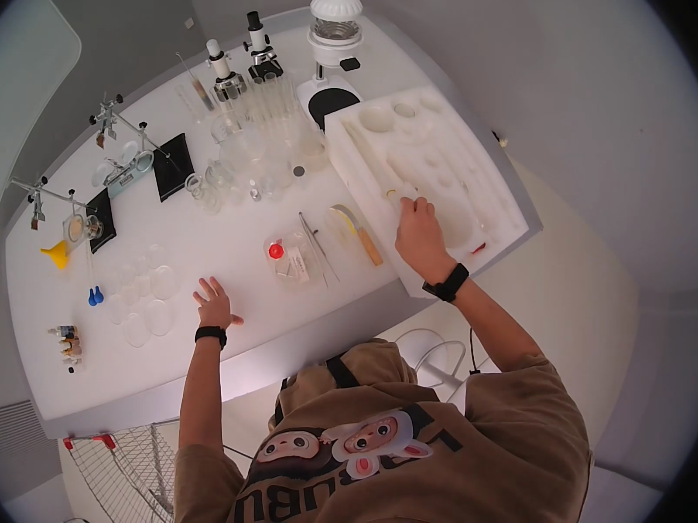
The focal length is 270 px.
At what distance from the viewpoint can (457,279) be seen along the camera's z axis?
0.38 metres

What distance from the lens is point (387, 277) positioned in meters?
0.64

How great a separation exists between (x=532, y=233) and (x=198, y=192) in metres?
0.97

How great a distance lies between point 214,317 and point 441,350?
1258 millimetres

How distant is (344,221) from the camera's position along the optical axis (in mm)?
647

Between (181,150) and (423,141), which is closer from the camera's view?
(423,141)

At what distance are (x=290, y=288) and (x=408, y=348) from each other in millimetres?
911

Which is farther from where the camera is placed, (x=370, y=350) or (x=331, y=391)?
(x=370, y=350)

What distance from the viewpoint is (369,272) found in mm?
634

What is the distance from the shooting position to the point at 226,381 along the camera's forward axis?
571 millimetres

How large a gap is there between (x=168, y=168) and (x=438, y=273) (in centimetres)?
81.1

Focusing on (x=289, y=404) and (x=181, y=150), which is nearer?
(x=289, y=404)

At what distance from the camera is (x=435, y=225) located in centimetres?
42.5

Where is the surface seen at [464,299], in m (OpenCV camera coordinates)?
(0.169, 0.056, 0.365)

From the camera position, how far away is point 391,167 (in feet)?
1.71

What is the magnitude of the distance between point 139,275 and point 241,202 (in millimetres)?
357

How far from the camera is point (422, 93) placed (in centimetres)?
56.7

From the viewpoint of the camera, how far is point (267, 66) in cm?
58.5

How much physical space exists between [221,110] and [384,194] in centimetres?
55.2

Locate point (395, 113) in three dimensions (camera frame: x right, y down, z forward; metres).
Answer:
(0.115, -0.343, 0.548)

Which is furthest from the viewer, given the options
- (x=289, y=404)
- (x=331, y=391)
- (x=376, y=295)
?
(x=376, y=295)

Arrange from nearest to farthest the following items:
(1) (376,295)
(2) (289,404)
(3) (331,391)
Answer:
(3) (331,391)
(2) (289,404)
(1) (376,295)

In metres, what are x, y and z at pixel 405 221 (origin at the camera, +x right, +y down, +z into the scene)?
(0.091, -0.064, 0.419)
